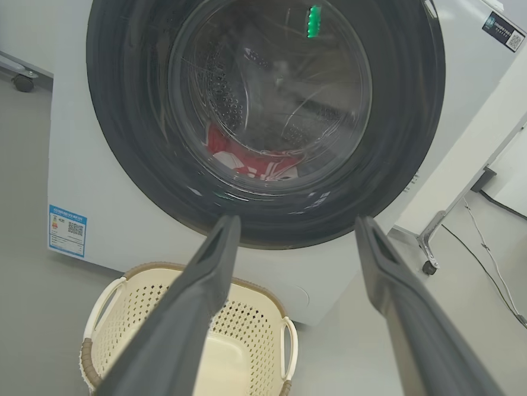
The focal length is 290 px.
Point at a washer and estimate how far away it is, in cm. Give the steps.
Pixel: (258, 82)
Endpoints: (49, 145), (451, 145)
Size in the image = 451 - 49 = 402 px
True size: about 62.7 cm
Depth = focal length * true size / size in the image = 290 * 62.7 / 402 = 45.2 cm
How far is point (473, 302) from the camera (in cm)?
119.3
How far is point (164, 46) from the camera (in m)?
0.385
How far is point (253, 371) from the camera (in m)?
0.530
